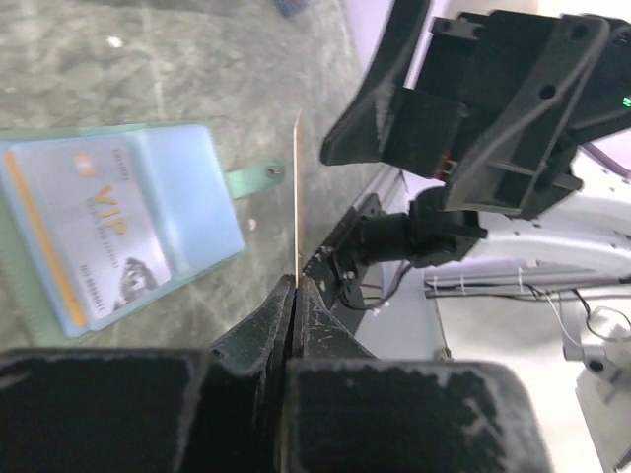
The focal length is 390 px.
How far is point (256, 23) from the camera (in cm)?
37.5
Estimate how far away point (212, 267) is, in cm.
28.2
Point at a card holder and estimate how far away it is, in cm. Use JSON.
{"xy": [119, 212], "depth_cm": 20.9}
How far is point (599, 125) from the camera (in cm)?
27.7
